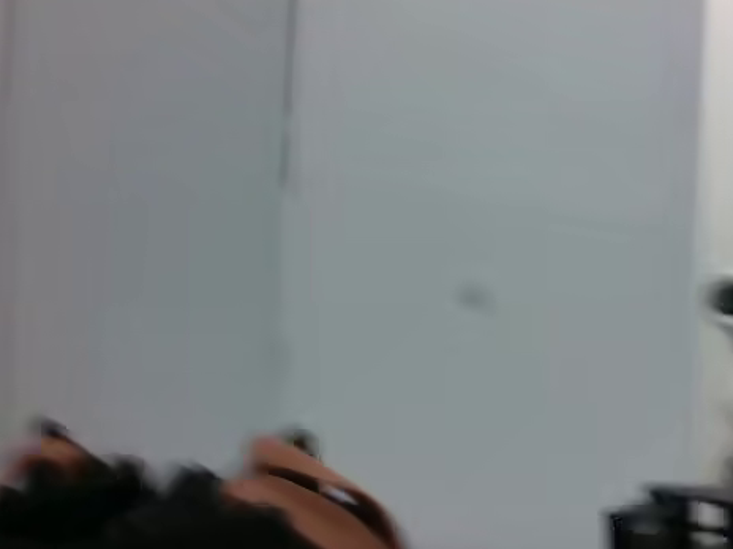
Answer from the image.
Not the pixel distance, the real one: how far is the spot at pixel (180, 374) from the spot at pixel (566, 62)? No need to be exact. Approximately 48 cm.
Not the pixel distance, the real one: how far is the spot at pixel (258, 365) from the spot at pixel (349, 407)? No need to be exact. Approximately 11 cm.
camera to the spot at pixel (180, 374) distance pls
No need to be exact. Approximately 90 cm.
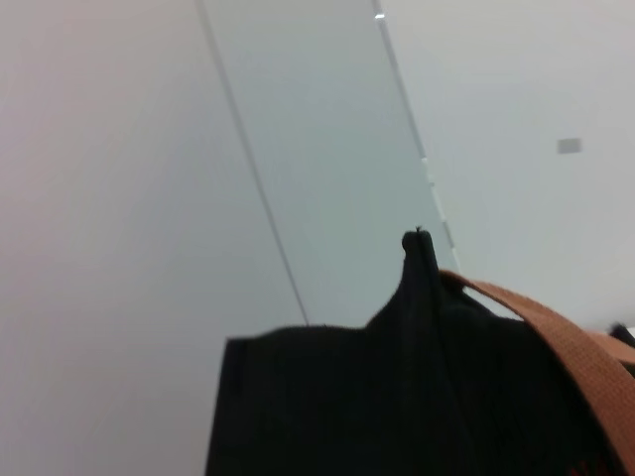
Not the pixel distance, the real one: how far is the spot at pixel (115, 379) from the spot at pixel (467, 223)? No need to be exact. Approximately 65 cm.
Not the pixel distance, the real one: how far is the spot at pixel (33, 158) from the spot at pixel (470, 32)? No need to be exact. Approximately 68 cm.
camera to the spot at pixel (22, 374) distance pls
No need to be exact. Approximately 40 cm.
